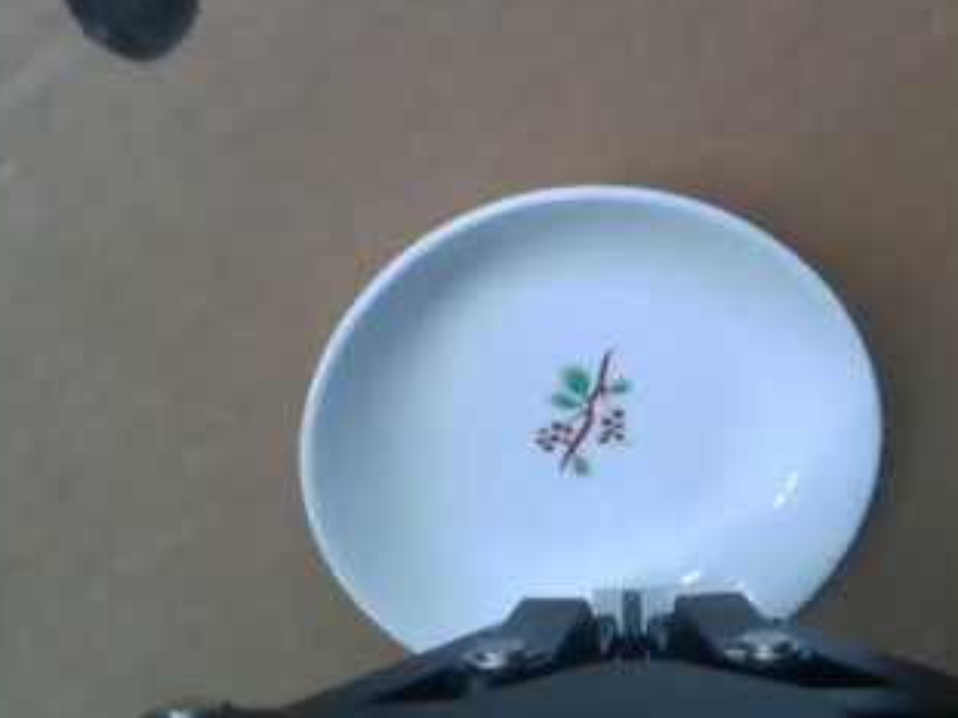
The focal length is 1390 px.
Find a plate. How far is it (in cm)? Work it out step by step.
Pixel: (592, 426)
Endpoints: (303, 436), (873, 383)
Size in the image = sqrt((873 - 303)**2 + (436 - 383)**2) = 572 px
Physical size ~ 9.6 cm
Depth = focal length * physical size / size in the image = 1390 * 9.6 / 572 = 23.3 cm
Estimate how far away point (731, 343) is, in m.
0.238
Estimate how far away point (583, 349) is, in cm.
23.7
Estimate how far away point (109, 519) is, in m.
0.259
